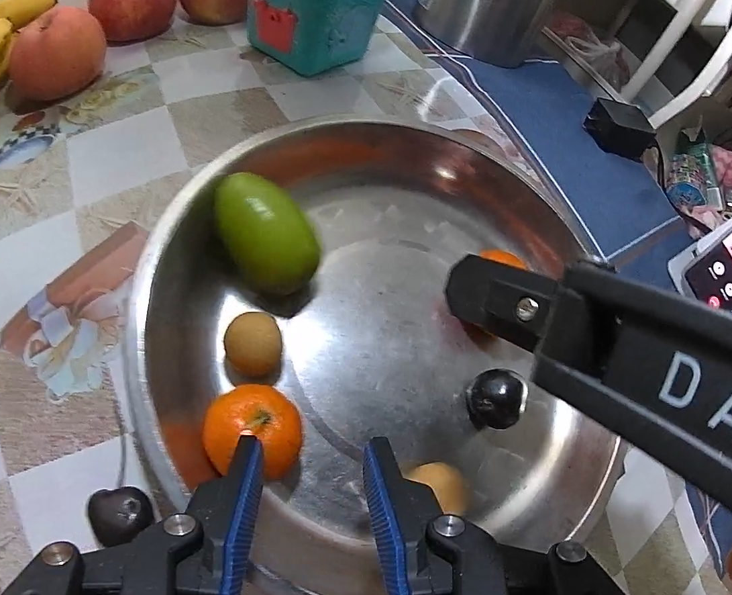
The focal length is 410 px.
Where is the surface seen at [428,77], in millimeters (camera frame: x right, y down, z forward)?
(55, -177, 297)

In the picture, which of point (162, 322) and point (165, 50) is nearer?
point (162, 322)

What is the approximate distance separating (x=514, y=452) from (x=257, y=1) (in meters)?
0.315

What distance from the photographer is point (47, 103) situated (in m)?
0.204

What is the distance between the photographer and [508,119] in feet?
0.991

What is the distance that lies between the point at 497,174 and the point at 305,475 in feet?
0.609

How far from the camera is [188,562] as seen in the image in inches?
2.32

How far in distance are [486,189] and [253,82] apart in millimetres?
166

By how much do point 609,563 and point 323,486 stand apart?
179 millimetres

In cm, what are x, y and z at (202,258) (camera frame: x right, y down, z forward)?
(-7.0, -1.8, 16.7)

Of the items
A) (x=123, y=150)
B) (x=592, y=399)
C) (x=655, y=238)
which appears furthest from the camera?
(x=655, y=238)

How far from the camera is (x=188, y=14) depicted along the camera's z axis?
0.265 metres

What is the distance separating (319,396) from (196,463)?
61 millimetres

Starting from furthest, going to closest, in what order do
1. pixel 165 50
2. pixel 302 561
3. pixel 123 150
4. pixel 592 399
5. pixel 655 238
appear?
pixel 655 238 > pixel 165 50 > pixel 123 150 > pixel 302 561 > pixel 592 399

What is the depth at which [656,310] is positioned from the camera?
0.039 meters

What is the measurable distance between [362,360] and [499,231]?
11.4 centimetres

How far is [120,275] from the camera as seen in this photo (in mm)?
169

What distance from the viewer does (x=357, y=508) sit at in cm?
15.5

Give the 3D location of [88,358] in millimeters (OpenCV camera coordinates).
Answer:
(-121, 24, 149)

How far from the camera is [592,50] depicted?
420 millimetres

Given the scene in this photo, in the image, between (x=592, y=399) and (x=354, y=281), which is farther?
(x=354, y=281)

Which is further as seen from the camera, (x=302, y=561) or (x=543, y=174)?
(x=543, y=174)

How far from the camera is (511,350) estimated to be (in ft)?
0.677
